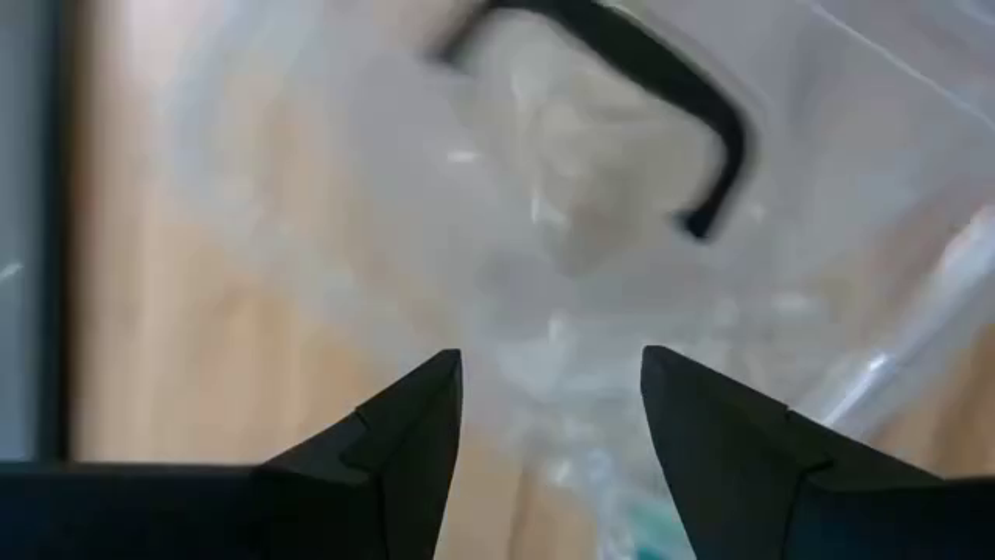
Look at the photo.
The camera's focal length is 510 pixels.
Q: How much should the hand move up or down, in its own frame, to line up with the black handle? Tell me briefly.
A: Should be 83 mm up.
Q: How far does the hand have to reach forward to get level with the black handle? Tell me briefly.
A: 232 mm along the approach axis.
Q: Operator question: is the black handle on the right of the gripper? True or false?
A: True
